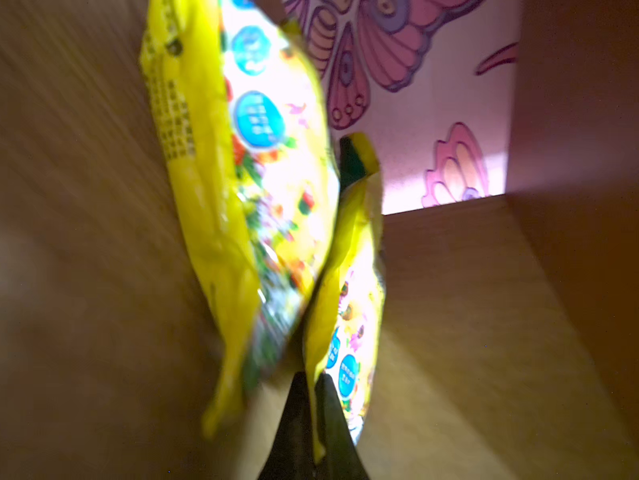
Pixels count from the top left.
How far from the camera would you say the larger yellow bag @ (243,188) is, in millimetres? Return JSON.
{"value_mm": 68}
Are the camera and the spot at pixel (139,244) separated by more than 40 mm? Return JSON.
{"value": true}
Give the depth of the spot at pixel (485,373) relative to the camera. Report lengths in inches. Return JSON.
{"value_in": 6.2}
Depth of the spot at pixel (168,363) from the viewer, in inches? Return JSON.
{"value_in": 2.8}
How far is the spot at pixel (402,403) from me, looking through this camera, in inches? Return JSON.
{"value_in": 6.5}
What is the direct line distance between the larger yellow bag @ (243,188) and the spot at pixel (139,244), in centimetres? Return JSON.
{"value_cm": 2.9}
